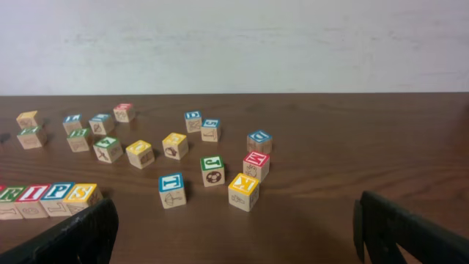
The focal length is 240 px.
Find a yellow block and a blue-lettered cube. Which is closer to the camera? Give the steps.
Yellow block: pixel (243, 184), depth: about 29.9 cm
Blue-lettered cube: pixel (259, 138), depth: about 38.4 cm
Comparison: 29.9 < 38.4
Closer to the camera: yellow block
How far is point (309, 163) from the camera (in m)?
0.375
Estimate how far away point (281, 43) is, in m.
0.559
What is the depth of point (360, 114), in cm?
51.0
